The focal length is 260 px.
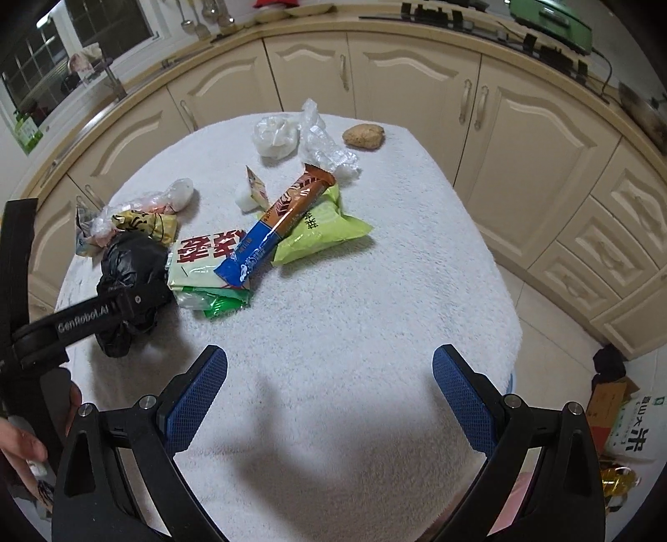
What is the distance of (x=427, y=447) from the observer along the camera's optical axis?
115mm

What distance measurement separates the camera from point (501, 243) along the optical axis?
76.5 centimetres

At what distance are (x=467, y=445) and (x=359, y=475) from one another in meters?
0.066

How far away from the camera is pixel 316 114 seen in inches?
8.72

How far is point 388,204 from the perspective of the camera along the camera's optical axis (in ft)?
0.642

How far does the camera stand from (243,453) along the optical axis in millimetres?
127

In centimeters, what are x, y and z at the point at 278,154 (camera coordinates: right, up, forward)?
(-4.9, 11.9, 23.7)

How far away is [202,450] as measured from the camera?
0.128 meters

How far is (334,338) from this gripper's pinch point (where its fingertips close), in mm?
27

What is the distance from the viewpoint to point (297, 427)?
0.133 meters

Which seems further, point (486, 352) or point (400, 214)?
point (400, 214)

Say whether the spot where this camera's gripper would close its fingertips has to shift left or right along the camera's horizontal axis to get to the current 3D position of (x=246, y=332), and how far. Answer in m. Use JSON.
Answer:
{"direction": "left", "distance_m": 0.056}

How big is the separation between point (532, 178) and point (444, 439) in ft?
2.353

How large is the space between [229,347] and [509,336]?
18.9 cm

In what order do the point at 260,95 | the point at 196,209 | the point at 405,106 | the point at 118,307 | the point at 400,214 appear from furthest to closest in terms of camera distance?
the point at 260,95 > the point at 405,106 > the point at 196,209 > the point at 400,214 > the point at 118,307

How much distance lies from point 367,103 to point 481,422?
34.28 inches

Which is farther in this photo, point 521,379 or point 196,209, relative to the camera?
point 521,379

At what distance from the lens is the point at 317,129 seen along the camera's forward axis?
21.3 cm

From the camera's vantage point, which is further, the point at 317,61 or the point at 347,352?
the point at 317,61

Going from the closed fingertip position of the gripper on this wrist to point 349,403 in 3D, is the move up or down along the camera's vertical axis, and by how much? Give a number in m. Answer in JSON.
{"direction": "down", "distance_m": 0.040}

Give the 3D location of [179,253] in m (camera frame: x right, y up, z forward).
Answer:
(-0.116, 0.015, 0.178)

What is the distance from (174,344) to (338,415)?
13.4 centimetres

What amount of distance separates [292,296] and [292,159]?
151 mm

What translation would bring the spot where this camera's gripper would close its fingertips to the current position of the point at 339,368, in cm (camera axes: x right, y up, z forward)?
(0.6, -2.1, 1.8)

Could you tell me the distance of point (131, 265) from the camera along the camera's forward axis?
0.502 feet

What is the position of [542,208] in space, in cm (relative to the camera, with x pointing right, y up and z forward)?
(62.6, 18.7, 53.5)

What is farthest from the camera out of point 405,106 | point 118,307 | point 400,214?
point 405,106
